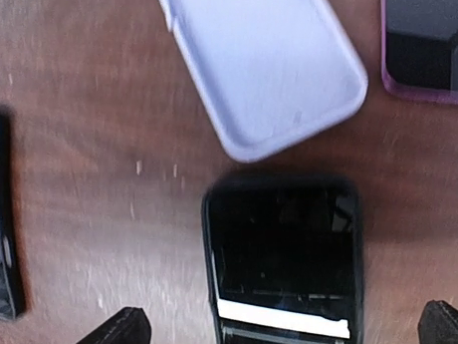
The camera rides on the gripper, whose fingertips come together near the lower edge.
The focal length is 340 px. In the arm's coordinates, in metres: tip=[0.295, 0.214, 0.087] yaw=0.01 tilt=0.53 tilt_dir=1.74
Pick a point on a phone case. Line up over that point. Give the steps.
Phone case: pixel (276, 68)
Where the gripper would land: (295, 274)
Gap right in the image ≈ -0.007 m
Gap up in the image ≈ 0.102 m
Image right, in the arm's axes = (cos(yaw), sin(yaw)) = (cos(0.01), sin(0.01)) = (1.000, 0.010)
Image up, in the arm's axes = (-sin(yaw), cos(yaw)) = (-0.010, 1.000)
Move = gap right × image right + gap up × image up = -0.007 × (1.000, 0.010) + 0.102 × (-0.010, 1.000) = (-0.008, 0.102) m
New position = tip + move = (0.295, 0.214) + (-0.008, 0.102) = (0.287, 0.316) m
Distance to move = √((-0.008)² + 0.102²) = 0.102 m
Lined up to begin with (within 0.02 m)? 0.102 ≥ 0.02, so no
